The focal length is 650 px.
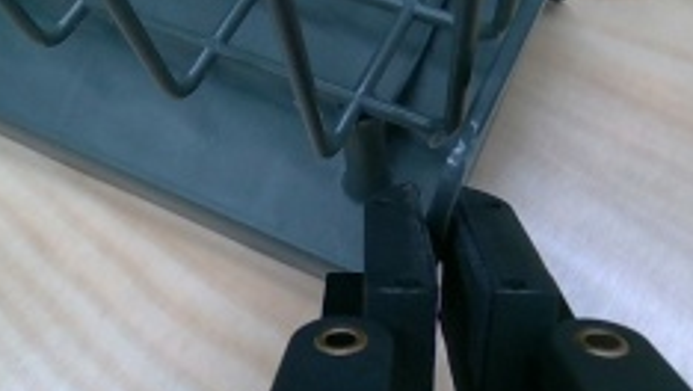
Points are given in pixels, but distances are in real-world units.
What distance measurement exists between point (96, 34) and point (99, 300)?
0.057 m

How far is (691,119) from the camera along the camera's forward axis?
147 millimetres

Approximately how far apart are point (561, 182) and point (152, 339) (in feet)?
0.313

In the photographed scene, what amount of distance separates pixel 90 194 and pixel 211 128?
4.7 cm

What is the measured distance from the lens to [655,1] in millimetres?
162

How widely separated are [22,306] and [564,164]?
12.4 cm

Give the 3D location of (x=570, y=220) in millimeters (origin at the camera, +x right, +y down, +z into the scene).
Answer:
(49, 6, 139)

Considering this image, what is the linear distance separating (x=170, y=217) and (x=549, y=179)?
8.6 centimetres

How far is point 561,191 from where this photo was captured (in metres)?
0.143

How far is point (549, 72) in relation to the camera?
0.512 feet

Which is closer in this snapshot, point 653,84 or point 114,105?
point 114,105

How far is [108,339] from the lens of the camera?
137mm

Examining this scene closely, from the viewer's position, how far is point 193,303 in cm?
13.9

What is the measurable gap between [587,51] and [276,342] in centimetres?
10.2

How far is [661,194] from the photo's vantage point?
14.0 centimetres

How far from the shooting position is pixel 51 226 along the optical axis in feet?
0.491

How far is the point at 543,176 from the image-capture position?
0.144m

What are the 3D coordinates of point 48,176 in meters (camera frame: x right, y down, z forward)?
(-0.070, -0.004, 0.155)

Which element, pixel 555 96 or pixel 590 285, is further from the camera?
pixel 555 96

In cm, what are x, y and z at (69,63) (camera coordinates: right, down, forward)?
(-5.7, -2.7, 13.6)
